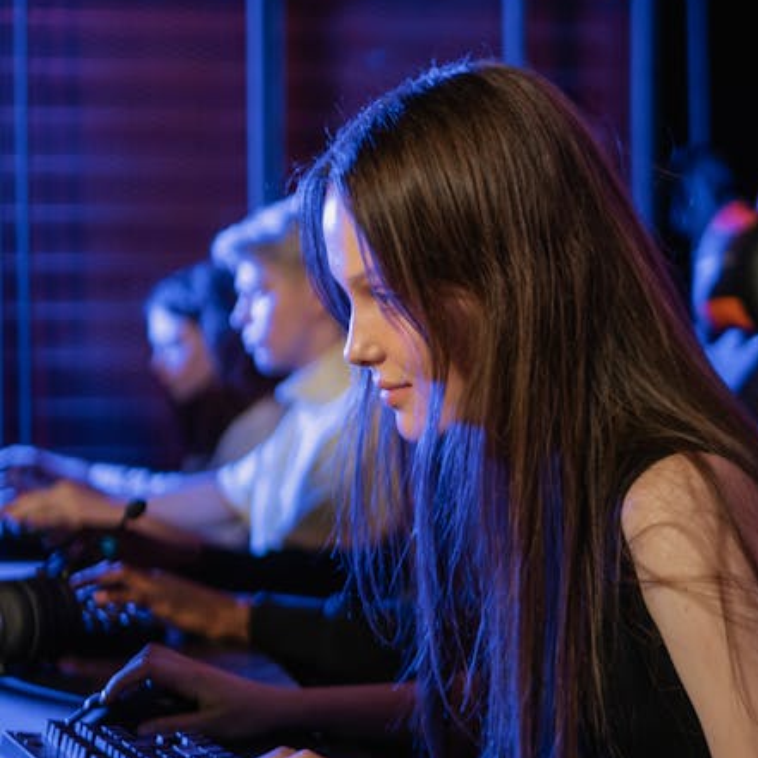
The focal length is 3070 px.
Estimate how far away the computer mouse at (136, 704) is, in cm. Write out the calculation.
Opposite edges: (67, 725), (185, 700)
Actual size ≈ 9.9 cm
Size in pixels = √((185 - 67)² + (725 - 700)²) = 121 px
Distance from the camera = focal length · actual size / size in pixels = 3070 · 9.9 / 121 = 251.2 cm
